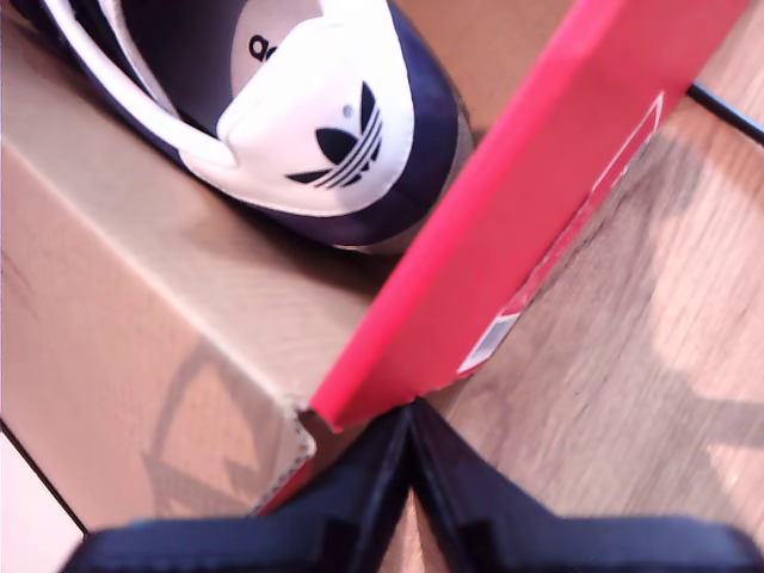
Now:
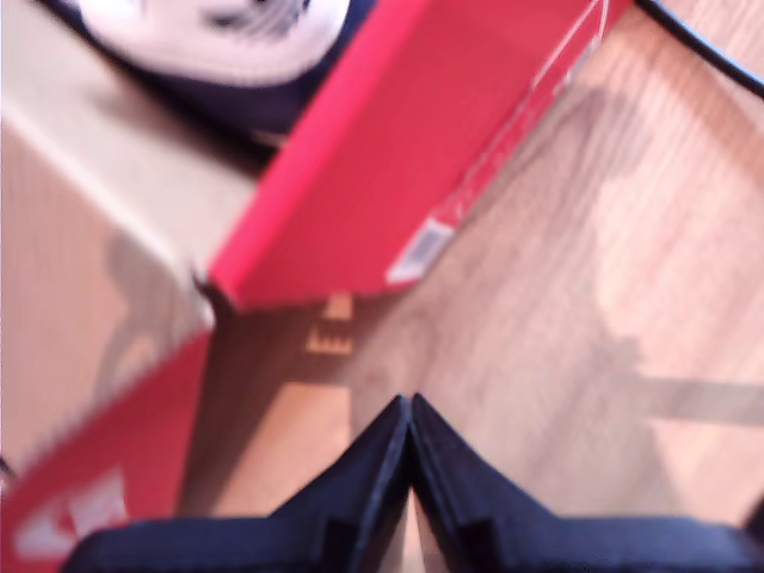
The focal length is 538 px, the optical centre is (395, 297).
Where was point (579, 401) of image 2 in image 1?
[660, 476]
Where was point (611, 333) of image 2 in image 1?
[689, 406]
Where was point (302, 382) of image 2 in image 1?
hidden
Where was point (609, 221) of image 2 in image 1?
[677, 294]
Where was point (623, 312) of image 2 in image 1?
[699, 384]
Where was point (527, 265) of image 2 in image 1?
[596, 338]
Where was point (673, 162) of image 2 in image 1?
[739, 236]
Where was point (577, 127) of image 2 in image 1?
[637, 203]
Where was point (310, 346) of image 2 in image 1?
hidden
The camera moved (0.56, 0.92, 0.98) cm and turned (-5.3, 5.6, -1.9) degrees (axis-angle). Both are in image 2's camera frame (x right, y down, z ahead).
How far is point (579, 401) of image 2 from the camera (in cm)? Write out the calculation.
Match in image 1: (660, 476)
Lens distortion: small
With the camera's turn undone = (660, 476) rotated by (5.3, -5.6, 1.9) degrees = (587, 423)
Parallax in y = 423 - 401 = 22 px
Pixels from centre = 423 - 297 = 126 px
Depth = (focal length · move down - pixels from centre · move ahead) / parallax = (538 · 0.92 - 126 · 0.98) / 22 = (494.96 - 123.48) / 22 = 371.48 / 22 = 16.9 cm
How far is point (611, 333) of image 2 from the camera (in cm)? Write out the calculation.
Match in image 1: (689, 406)
Lens distortion: small
With the camera's turn undone = (689, 406) rotated by (5.3, -5.6, 1.9) degrees = (618, 359)
Parallax in y = 359 - 333 = 26 px
Pixels from centre = 359 - 297 = 62 px
Depth = (focal length · move down - pixels from centre · move ahead) / parallax = (538 · 0.92 - 62 · 0.98) / 26 = (494.96 - 60.76) / 26 = 434.2 / 26 = 16.7 cm
